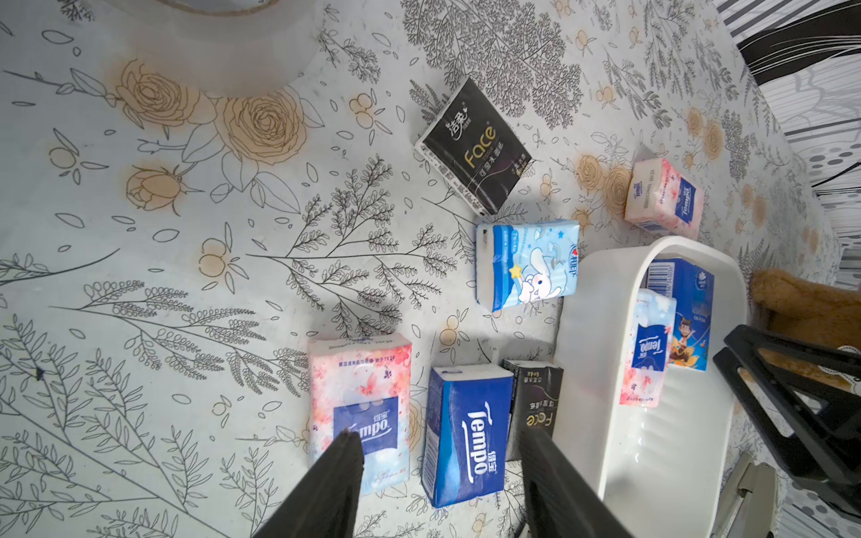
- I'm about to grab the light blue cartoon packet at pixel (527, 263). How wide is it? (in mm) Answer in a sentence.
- The width of the light blue cartoon packet at pixel (527, 263) is 48 millimetres.
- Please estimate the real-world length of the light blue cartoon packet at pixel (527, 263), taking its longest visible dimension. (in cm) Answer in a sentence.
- The estimate for the length of the light blue cartoon packet at pixel (527, 263) is 7.3 centimetres.
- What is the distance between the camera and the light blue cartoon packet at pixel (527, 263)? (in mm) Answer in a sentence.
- The distance between the lens and the light blue cartoon packet at pixel (527, 263) is 196 millimetres.
